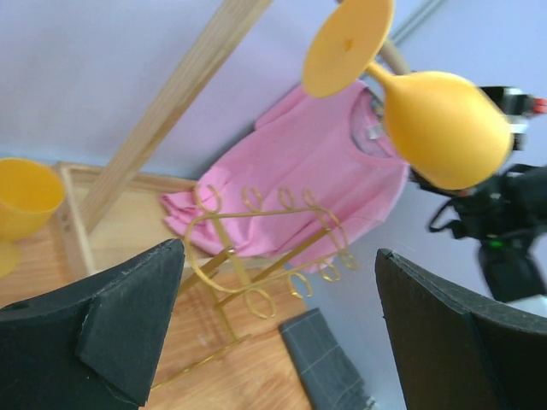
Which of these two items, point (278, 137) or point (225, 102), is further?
point (278, 137)

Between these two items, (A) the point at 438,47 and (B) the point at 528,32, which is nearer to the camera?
(B) the point at 528,32

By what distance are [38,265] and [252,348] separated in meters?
0.428

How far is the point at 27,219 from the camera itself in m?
0.385

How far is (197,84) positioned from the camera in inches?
16.18

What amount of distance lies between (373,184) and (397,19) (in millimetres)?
449

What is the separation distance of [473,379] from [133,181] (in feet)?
2.444

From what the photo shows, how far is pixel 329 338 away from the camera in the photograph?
879 mm

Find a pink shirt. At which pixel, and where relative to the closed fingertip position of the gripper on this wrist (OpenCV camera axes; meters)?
(299,154), offset (0.052, -0.150, 0.669)

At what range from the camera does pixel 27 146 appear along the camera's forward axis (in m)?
0.609

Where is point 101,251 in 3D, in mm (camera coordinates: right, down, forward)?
(-316, 77, 590)

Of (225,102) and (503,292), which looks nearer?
(503,292)

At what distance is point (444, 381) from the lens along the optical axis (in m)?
0.085

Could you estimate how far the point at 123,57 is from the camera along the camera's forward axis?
560mm

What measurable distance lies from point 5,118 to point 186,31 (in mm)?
334

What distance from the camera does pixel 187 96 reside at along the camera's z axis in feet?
1.369

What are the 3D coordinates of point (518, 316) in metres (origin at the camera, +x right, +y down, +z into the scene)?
(0.054, 0.025, 0.074)

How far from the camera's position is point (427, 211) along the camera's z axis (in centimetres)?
80.9
